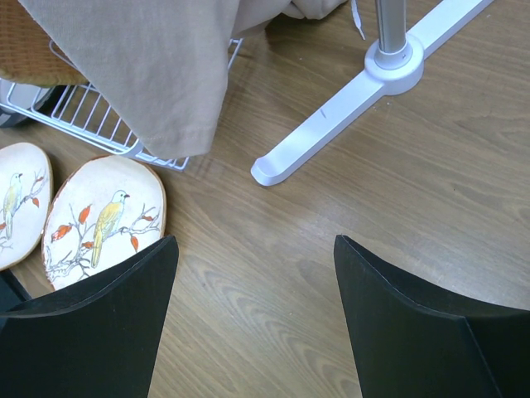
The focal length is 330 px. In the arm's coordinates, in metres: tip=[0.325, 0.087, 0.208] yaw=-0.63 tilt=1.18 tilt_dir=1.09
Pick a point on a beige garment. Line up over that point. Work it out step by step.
Beige garment: pixel (153, 55)
Where the gripper would land: (326, 270)
Error right in the image ≈ -0.069 m
Error up in the image ≈ 0.124 m
Image right, in the arm's axes = (cos(yaw), sin(yaw)) = (cos(-0.63), sin(-0.63)) = (0.808, -0.589)
Image up, in the arm's axes = (-sin(yaw), cos(yaw)) = (0.589, 0.808)
Move = error right × image right + error up × image up = -0.069 × (0.808, -0.589) + 0.124 × (0.589, 0.808) = (0.017, 0.141) m
New position = tip + move = (0.325, 0.087) + (0.017, 0.141) = (0.342, 0.228) m
Length of the move = √(0.017² + 0.141²) = 0.142 m
Lined up before moving (within 0.02 m)? 0.142 ≥ 0.02, so no
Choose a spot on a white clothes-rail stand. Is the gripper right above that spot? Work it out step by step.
White clothes-rail stand: pixel (394, 60)
Where the gripper would land: (326, 270)
Error right in the image ≈ 0.085 m
Error up in the image ≈ 0.194 m
Image right, in the arm's axes = (cos(yaw), sin(yaw)) = (cos(-0.63), sin(-0.63)) = (0.808, -0.589)
Image up, in the arm's axes = (-sin(yaw), cos(yaw)) = (0.589, 0.808)
Move = error right × image right + error up × image up = 0.085 × (0.808, -0.589) + 0.194 × (0.589, 0.808) = (0.183, 0.107) m
New position = tip + move = (0.325, 0.087) + (0.183, 0.107) = (0.508, 0.194) m
Length of the move = √(0.183² + 0.107²) = 0.212 m
Lined up (within 0.02 m)? 0.212 ≥ 0.02, so no
